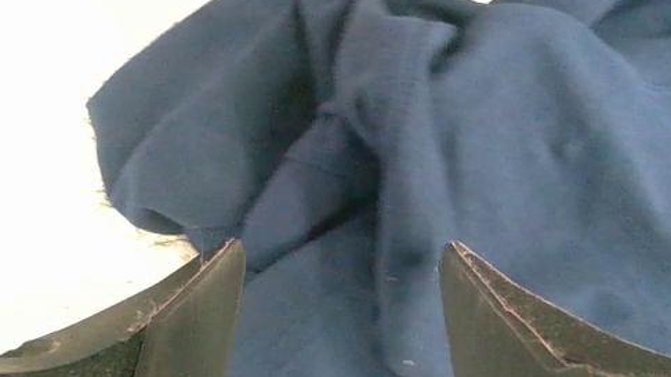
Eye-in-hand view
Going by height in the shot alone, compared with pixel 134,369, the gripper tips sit higher.
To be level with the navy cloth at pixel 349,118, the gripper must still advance 6.3 centimeters.
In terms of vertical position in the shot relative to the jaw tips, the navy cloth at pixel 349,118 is further up.
